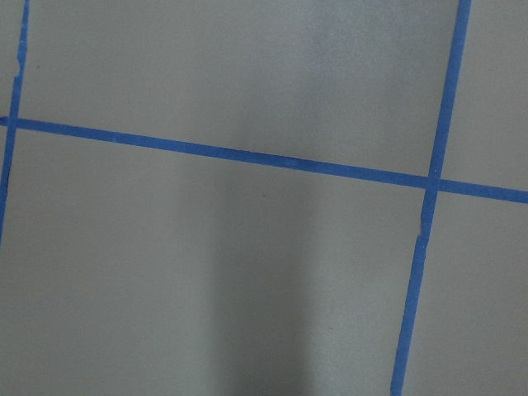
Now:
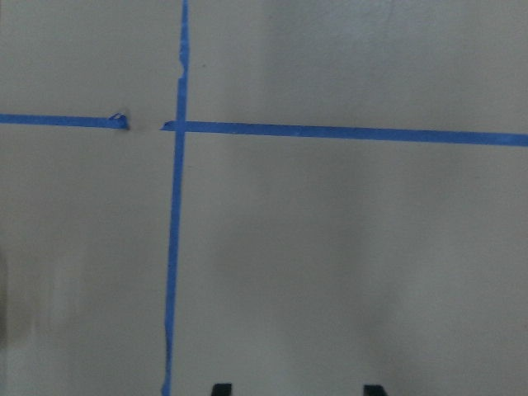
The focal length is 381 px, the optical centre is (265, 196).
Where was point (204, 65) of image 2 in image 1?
[38, 66]
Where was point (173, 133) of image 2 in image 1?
[6, 128]
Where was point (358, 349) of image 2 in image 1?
[154, 348]
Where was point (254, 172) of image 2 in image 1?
[75, 172]
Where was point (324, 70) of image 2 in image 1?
[144, 83]
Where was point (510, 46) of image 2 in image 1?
[306, 79]
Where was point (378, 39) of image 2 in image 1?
[193, 59]
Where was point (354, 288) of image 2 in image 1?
[154, 290]
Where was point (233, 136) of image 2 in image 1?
[59, 136]
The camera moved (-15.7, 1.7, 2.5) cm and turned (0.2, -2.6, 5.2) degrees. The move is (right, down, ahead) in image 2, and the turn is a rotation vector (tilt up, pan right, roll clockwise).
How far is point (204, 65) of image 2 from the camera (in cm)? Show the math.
In image 1: (38, 66)
Lens distortion: small
Without the rotation = (38, 66) rotated by (-0.2, 2.6, -5.2) degrees = (51, 91)
Parallax in x = 51 − 204 = -153 px
Pixels from centre = 51 − 265 = -214 px
Depth = (focal length × move right − pixels from centre × move ahead) / parallax = (381 × (-15.7) − (-214) × 2.5) / (-153) = (-5981.7 − (-535)) / (-153) = -5446.7 / (-153) = 35.6 cm
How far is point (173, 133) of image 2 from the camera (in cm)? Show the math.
In image 1: (6, 128)
Lens distortion: small
Without the rotation = (6, 128) rotated by (-0.2, 2.6, -5.2) degrees = (26, 154)
Parallax in x = 26 − 173 = -147 px
Pixels from centre = 26 − 265 = -239 px
Depth = (focal length × move right − pixels from centre × move ahead) / parallax = (381 × (-15.7) − (-239) × 2.5) / (-147) = (-5981.7 − (-597.5)) / (-147) = -5384.2 / (-147) = 36.6 cm
